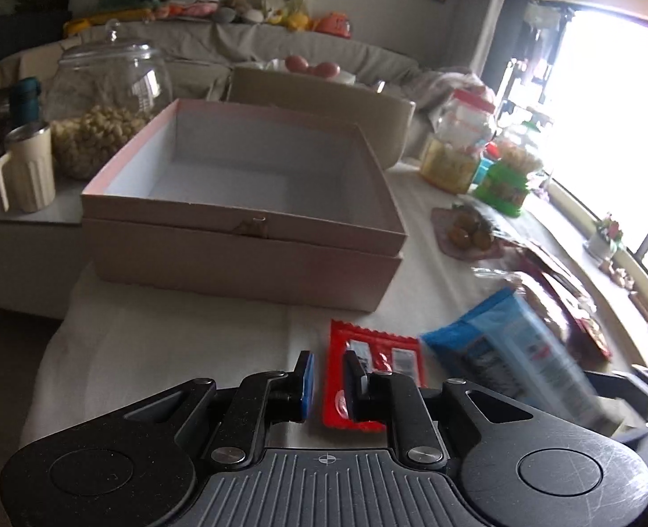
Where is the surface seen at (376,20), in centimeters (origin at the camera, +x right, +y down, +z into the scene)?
(33.8, -160.7, 175.6)

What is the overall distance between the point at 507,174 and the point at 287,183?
0.340 m

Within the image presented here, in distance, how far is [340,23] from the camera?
1700 millimetres

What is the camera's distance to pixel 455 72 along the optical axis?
1489 mm

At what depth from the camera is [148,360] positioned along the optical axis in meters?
0.162

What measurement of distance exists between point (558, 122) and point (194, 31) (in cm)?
323.6

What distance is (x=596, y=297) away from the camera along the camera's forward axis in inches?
13.20

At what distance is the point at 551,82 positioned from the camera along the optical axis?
2320mm

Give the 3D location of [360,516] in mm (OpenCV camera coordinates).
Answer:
(6, 41, 43)

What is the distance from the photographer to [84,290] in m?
0.185

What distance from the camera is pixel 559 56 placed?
2.015 meters

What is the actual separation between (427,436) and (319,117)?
0.331 m

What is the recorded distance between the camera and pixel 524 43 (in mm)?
2052

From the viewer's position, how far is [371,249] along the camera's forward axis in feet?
0.656

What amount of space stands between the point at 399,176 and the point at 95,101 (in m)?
0.551

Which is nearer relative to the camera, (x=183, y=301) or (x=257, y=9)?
(x=183, y=301)

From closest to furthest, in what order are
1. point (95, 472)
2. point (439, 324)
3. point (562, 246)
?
point (95, 472) < point (439, 324) < point (562, 246)

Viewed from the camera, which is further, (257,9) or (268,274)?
(257,9)

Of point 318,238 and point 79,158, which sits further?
point 79,158

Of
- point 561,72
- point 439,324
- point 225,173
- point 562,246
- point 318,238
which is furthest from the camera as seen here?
point 561,72

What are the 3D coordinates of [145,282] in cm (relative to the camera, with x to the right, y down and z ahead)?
(-11.9, 1.1, 19.9)

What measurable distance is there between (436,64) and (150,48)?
204.8cm

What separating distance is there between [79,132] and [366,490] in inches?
25.01
